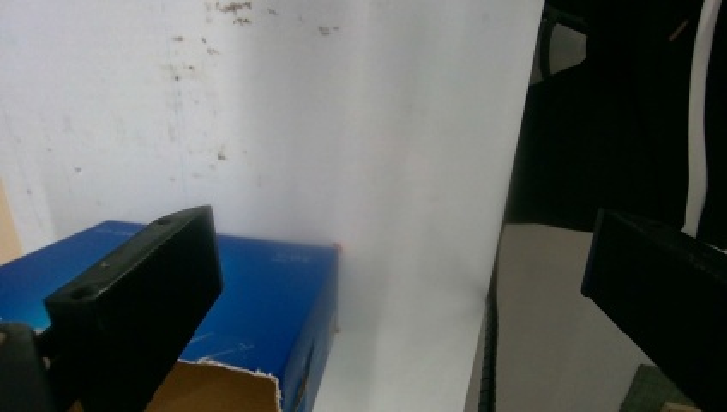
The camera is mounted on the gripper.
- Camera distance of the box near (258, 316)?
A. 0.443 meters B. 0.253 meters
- B
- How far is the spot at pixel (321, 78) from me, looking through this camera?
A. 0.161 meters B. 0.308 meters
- B
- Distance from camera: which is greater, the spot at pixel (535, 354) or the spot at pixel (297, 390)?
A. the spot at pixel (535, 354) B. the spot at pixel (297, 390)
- A
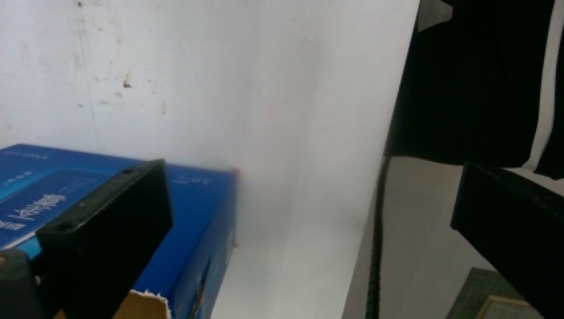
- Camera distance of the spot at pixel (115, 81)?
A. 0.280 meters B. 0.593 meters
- A
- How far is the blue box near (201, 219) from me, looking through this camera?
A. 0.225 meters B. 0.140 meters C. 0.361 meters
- A
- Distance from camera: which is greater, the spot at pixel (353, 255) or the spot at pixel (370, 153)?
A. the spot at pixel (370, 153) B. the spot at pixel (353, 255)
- B
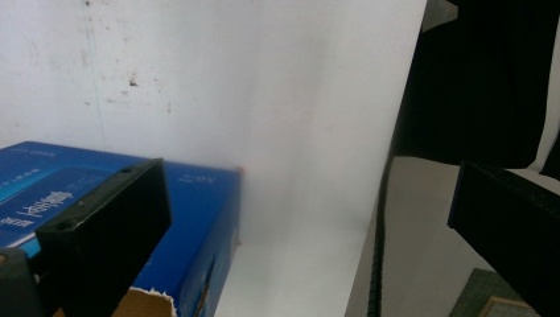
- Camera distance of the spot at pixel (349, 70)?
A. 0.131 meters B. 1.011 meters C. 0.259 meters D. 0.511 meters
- C
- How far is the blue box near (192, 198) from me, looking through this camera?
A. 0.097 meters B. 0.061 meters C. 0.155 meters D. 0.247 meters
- D
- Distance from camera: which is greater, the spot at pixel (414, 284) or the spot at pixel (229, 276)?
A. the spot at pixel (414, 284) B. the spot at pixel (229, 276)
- A
